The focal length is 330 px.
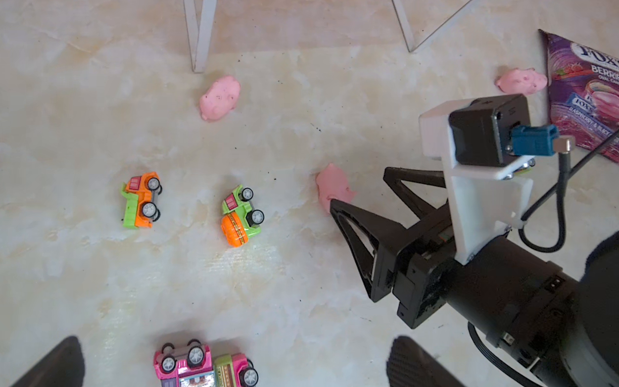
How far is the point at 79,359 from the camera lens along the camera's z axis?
84 millimetres

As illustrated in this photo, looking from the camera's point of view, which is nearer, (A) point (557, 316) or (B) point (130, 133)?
(A) point (557, 316)

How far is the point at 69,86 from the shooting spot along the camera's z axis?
11.21 inches

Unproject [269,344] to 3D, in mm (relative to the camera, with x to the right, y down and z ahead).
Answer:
(-40, 130, 317)

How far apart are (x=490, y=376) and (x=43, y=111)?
516 millimetres

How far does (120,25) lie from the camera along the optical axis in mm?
316

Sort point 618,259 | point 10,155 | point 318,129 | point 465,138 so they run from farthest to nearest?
point 318,129
point 10,155
point 465,138
point 618,259

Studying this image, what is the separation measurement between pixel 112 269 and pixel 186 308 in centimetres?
7.5

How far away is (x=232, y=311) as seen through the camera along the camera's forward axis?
0.309m

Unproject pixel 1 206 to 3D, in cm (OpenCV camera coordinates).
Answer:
(-27.4, 1.3, 24.5)

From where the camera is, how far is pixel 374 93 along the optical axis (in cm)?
42.2

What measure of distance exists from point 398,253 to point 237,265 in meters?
0.153

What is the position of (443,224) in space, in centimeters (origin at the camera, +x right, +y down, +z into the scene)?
(8.7, 1.8, 25.2)

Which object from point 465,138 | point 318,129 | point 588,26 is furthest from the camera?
point 588,26

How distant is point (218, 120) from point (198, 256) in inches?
5.31

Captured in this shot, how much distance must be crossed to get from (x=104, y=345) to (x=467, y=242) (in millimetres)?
287

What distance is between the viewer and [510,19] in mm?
538

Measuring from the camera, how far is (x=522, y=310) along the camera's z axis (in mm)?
225

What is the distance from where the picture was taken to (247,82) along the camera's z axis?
1.183ft

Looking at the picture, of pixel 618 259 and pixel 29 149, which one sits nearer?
pixel 618 259

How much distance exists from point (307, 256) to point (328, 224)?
0.131ft

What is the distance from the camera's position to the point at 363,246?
0.294 meters
